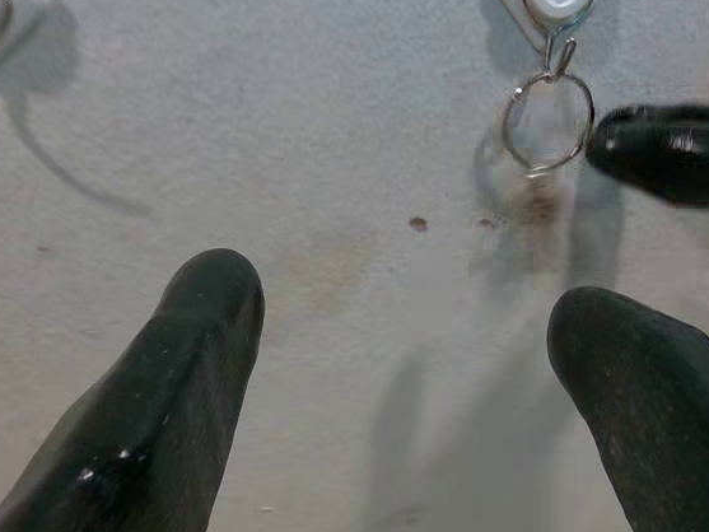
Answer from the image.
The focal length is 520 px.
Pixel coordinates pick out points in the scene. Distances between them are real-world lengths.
Query: Tell me the distance between the spot at <17, 143> and the spot at <339, 243>. Write numbers in words.
Result: thirteen centimetres
Query: I'd like the distance from the camera to the spot at <75, 355>. Write numbers in words.
Result: twenty-three centimetres
Query: How far from the spot at <82, 274> is the spot at <18, 201>? Write numbers in words.
Result: four centimetres
Query: Distance, the spot at <206, 472> to the spot at <390, 323>? Write numbers in words.
Result: nineteen centimetres
Query: Depth of the spot at <82, 274> from the viewer? Write numbers in words.
Result: twenty-two centimetres
Query: Is the spot at <206, 472> farther from the camera than the spot at <18, 201>, or is it the other way around?
Result: the spot at <18, 201>
Query: How much distance separates the camera from the spot at <17, 143>? Write numbers in words.
Result: twenty centimetres
Query: Find the distance between the spot at <339, 243> and the camera. Write numbers in words.
Result: twenty-four centimetres
